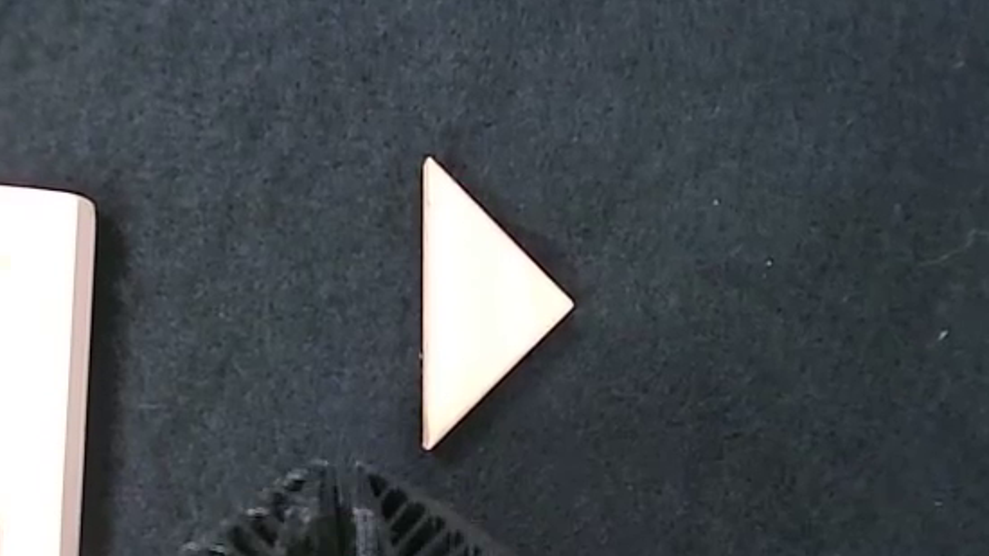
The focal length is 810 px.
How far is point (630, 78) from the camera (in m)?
0.15
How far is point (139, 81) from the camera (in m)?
0.14
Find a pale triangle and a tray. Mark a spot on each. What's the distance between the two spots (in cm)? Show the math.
Pale triangle: pixel (475, 303), depth ≈ 13.6 cm
Tray: pixel (0, 285), depth ≈ 14.3 cm
Offset in the image plane ≈ 8.2 cm
Depth offset = 14.3 - 13.6 = 0.7 cm
Distance = √(offset in the image plane² + depth offset²) = √(8.2² + 0.7²) = 8.2 cm
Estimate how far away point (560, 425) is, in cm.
14.7
